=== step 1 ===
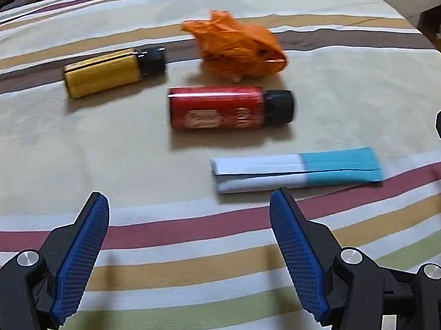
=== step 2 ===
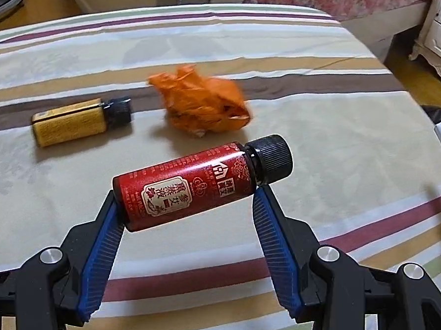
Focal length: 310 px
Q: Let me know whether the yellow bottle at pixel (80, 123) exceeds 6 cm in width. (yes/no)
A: No
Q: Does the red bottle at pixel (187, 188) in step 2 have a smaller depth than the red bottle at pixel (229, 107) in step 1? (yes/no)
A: Yes
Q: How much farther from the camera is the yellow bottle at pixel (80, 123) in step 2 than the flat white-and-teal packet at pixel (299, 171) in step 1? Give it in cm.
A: 5.3
